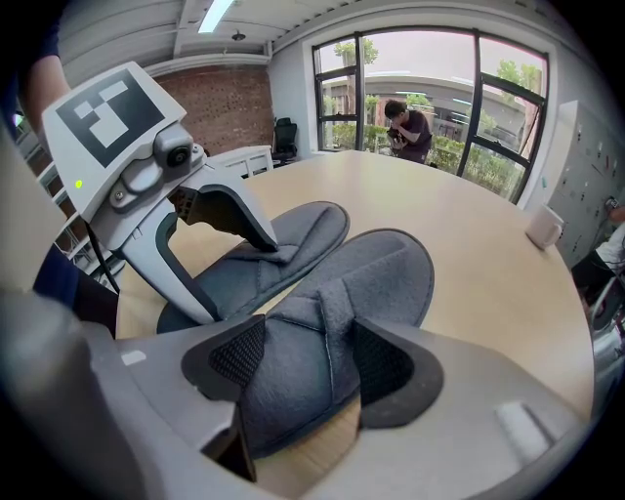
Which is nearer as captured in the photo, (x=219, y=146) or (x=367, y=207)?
(x=367, y=207)

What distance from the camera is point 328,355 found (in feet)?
0.257

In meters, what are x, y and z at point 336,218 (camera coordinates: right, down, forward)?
(0.033, -0.034, 0.188)

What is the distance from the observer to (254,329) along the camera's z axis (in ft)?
0.243

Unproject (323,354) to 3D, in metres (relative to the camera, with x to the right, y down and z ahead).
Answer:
(0.008, 0.070, 0.080)

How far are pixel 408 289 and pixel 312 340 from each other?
0.268 feet

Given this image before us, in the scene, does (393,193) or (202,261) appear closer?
(202,261)

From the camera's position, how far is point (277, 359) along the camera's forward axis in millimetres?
77

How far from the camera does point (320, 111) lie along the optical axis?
2.186m

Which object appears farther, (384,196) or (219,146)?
(219,146)

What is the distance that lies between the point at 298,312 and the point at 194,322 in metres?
0.083

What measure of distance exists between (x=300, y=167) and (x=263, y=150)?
41.10 inches

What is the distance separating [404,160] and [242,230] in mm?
718

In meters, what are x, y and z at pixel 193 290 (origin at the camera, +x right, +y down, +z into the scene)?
(-0.085, 0.033, 0.086)

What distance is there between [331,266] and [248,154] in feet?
4.634

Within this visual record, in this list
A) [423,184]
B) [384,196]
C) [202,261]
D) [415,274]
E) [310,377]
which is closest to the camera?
[310,377]

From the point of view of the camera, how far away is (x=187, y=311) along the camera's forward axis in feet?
0.262

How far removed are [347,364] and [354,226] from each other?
15.9cm

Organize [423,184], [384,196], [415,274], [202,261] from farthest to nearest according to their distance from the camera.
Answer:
[423,184] > [384,196] > [202,261] > [415,274]

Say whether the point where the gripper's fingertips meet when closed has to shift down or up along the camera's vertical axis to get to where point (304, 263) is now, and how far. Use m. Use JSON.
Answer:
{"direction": "up", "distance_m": 0.034}

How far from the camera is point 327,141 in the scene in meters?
2.548

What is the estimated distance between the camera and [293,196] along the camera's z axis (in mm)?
276

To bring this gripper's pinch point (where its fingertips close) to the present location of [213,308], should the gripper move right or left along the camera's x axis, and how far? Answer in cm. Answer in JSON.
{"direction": "left", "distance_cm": 7.1}

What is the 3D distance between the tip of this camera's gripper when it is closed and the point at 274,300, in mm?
31

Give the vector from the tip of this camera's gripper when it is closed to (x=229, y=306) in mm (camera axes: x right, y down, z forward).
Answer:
(-64, 1, 6)

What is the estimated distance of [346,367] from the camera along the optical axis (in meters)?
0.072

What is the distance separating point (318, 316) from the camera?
0.097 meters
